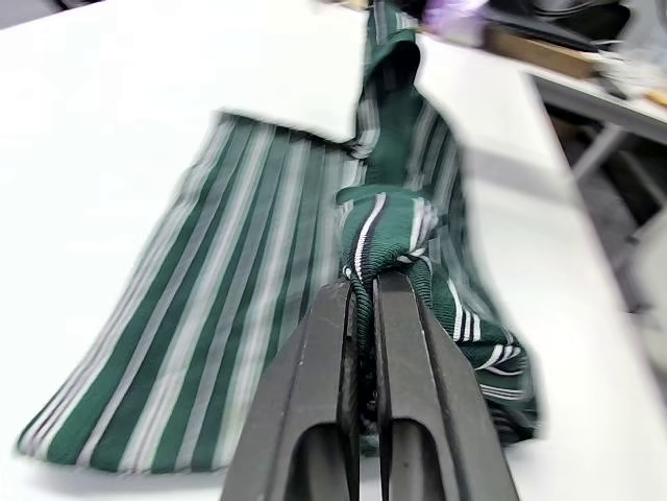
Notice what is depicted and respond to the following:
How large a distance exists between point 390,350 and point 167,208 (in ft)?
0.811

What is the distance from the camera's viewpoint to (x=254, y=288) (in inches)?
8.46

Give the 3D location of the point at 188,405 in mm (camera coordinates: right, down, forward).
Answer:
(-79, 72, 164)

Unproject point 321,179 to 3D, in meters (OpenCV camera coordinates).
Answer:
(-0.018, -0.084, 0.301)

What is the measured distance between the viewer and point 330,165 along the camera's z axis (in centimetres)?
31.7

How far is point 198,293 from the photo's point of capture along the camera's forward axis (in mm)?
208

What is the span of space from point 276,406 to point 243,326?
149 mm

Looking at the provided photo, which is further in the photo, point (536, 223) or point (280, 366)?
point (536, 223)

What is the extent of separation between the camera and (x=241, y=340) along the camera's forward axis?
0.623ft

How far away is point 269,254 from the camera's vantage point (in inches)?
9.28

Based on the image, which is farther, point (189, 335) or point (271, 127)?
point (271, 127)

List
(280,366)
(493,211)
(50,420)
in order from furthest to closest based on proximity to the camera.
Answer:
(493,211), (50,420), (280,366)

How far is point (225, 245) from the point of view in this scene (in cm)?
23.6

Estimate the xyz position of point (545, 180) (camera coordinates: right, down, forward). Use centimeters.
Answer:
(25.6, -10.8, 39.4)

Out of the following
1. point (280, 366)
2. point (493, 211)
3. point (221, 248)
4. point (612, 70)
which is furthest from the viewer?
point (612, 70)

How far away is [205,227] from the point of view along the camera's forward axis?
24.3 cm

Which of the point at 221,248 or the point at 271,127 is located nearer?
the point at 221,248

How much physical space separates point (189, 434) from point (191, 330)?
0.192ft

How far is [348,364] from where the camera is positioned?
0.062m

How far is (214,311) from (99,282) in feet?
0.252

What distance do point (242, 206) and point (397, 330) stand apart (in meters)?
0.229

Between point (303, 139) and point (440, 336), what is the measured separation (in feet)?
1.046

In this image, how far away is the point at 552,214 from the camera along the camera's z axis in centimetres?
35.0
